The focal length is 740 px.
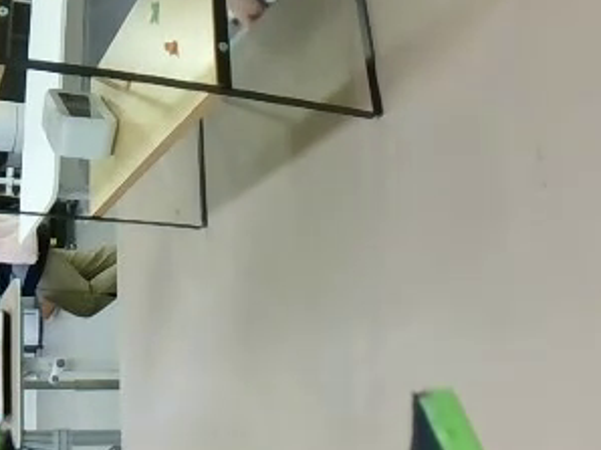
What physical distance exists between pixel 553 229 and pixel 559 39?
12.5cm

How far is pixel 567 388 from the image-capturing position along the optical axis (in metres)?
0.451

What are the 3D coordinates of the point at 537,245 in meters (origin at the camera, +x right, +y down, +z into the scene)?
(0.162, 0.014, 0.483)

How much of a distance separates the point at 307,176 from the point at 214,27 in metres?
0.273

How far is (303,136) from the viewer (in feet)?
2.494

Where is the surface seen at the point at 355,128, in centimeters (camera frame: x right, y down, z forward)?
(5.2, -8.8, 66.9)

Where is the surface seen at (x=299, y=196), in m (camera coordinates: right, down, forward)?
(0.000, -0.029, 0.764)

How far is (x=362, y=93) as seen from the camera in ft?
2.139

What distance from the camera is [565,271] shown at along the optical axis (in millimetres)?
461

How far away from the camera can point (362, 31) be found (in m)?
0.650

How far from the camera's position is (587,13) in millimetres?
438

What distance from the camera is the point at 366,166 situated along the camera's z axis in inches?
25.84

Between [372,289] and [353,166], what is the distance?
114 millimetres

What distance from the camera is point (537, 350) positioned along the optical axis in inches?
18.80

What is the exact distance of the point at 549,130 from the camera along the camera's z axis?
0.474 metres
